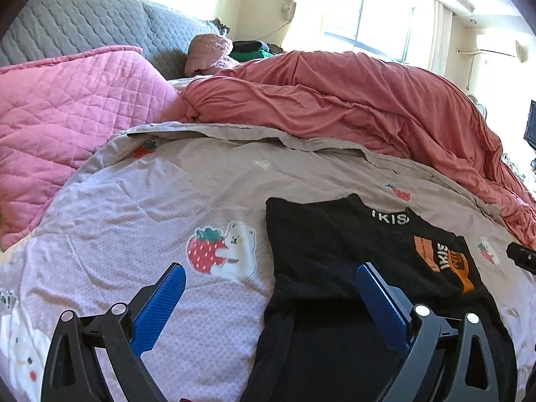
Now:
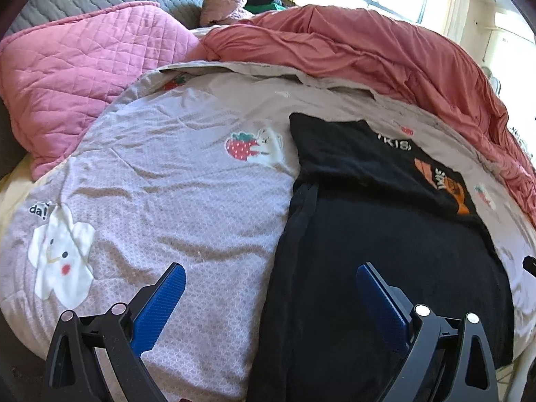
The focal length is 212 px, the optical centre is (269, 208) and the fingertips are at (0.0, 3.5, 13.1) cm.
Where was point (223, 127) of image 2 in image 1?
[187, 218]
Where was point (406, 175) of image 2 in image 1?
[406, 271]
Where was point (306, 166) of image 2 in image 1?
[281, 285]
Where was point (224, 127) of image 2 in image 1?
[188, 220]
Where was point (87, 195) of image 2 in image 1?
[43, 298]
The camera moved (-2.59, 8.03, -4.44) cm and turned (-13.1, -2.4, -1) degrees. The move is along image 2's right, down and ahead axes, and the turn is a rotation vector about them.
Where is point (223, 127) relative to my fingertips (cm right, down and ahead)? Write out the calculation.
Same point in image 1: (187, 218)
Lens distortion: too large to triangulate
Depth ≈ 31.5 cm
Right of the camera ≈ -7.3 cm
Down from the camera ≈ -13.0 cm
From the fingertips = (right, down, depth) - fingertips = (-7.3, -13.0, 31.5) - (0.0, 3.5, 13.1) = (-7.3, -16.5, 18.4) cm
Is that point where the fingertips would close? no
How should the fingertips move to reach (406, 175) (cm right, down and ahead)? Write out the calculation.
Same point in image 1: (406, 271)
Lens distortion: too large to triangulate
Depth ≈ 26.4 cm
Right of the camera ≈ 20.4 cm
Down from the camera ≈ -4.9 cm
From the fingertips = (right, down, depth) - fingertips = (20.4, -4.9, 26.4) - (0.0, 3.5, 13.1) = (20.4, -8.4, 13.3) cm
Is that point where the fingertips would close? no
